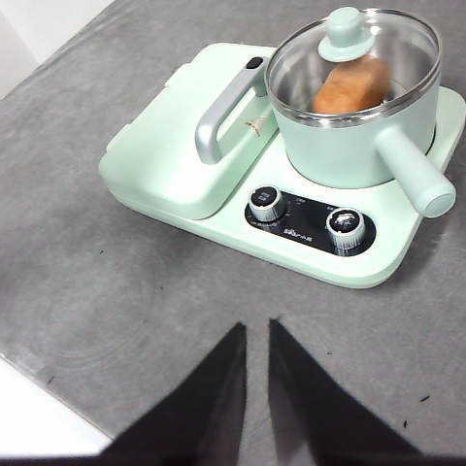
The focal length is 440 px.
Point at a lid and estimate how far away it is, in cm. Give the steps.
Location: (401, 39)
Edges: (268, 66), (440, 66)
Span in pixels = 440 - 268 = 172 px
Physical span: about 15.3 cm
Depth = focal length * physical span / span in pixels = 440 * 15.3 / 172 = 39.1 cm
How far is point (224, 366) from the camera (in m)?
0.09
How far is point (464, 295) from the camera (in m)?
0.39
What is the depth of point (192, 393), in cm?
8.3
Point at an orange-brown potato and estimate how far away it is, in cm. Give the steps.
Location: (356, 86)
Edges: (315, 97), (389, 74)
Span in pixels = sqrt((389 - 315)^2 + (97 - 74)^2) = 77 px
Physical span: about 7.2 cm
Depth = focal length * physical span / span in pixels = 440 * 7.2 / 77 = 41.1 cm
